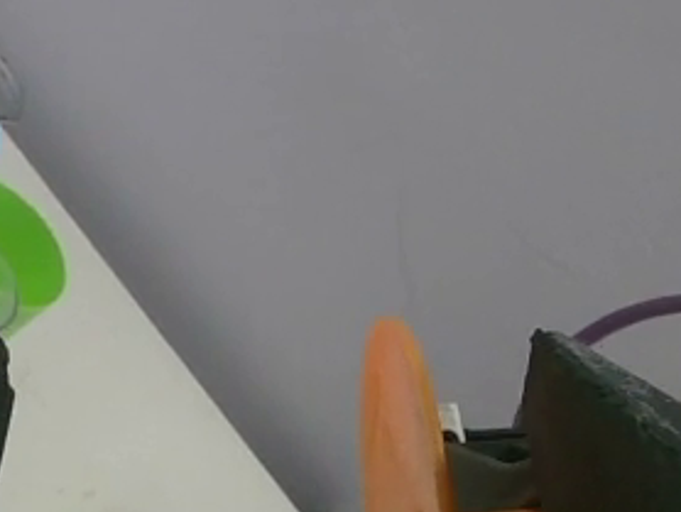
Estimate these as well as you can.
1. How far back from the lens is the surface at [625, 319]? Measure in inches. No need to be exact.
29 in
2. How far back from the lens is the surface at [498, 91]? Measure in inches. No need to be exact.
29 in
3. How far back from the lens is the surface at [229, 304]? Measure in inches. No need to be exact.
33 in
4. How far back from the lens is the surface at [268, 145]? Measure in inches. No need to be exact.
32 in
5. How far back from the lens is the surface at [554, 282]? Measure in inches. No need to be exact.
29 in
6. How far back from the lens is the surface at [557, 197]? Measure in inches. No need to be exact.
29 in
